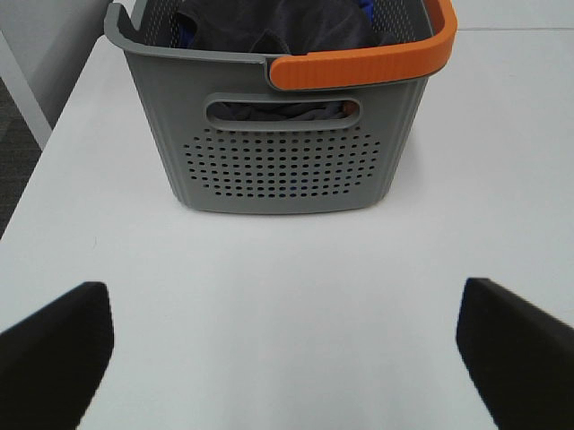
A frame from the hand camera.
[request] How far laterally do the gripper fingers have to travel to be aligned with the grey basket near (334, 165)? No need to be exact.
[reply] Right: 5cm
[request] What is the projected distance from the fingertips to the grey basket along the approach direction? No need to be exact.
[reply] 27cm
